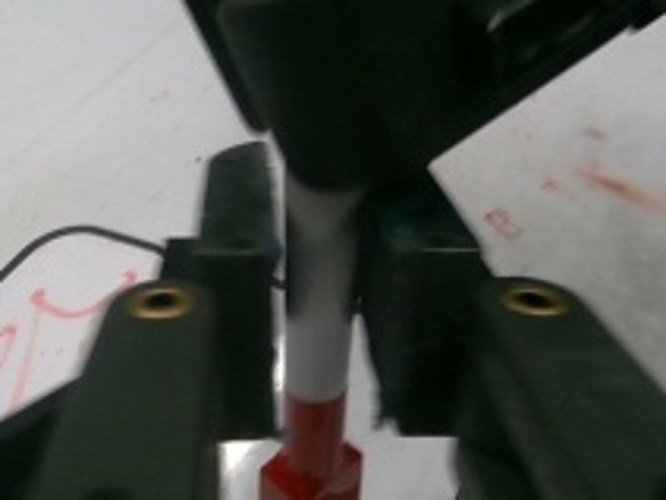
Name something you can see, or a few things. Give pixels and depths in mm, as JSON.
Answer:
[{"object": "red cap", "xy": [309, 488], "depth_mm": 108}, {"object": "white marker", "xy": [322, 325], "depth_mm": 96}]

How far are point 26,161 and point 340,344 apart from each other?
0.730 ft

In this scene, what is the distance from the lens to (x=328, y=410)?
0.337 feet

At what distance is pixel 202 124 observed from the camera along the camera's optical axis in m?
0.29

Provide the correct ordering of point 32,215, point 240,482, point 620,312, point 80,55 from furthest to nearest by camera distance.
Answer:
point 80,55 → point 32,215 → point 620,312 → point 240,482

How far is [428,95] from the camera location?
6.7 cm

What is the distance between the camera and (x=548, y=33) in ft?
0.22

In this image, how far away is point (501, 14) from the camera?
0.06 metres

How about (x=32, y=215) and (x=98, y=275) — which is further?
(x=32, y=215)

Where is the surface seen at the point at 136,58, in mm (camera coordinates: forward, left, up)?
(335, 99, 96)

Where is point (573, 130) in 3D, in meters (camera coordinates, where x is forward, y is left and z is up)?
(0.274, -0.093, 0.046)

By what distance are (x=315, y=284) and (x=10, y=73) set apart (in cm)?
30.2

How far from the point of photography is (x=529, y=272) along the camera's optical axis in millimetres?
218

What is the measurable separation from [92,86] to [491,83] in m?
0.29

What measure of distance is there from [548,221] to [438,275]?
171 mm

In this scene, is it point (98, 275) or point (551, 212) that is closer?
point (98, 275)

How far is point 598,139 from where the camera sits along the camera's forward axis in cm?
26.8

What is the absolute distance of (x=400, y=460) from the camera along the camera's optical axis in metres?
0.17
